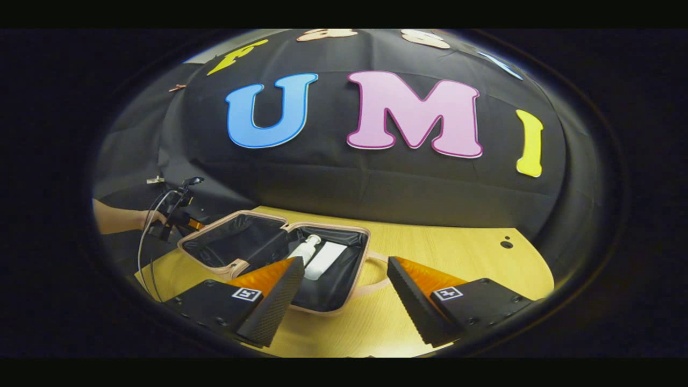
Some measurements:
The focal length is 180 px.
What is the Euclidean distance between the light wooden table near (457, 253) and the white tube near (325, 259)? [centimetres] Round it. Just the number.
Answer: 37
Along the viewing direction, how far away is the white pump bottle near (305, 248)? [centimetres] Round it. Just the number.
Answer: 42
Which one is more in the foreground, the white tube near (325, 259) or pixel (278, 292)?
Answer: pixel (278, 292)
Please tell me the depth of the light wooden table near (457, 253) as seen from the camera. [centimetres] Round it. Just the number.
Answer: 39
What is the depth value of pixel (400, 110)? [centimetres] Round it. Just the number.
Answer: 36
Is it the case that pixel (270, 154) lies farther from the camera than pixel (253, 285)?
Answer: Yes.
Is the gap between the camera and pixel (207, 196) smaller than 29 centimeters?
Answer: No.
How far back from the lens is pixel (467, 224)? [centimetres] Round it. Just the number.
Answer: 49
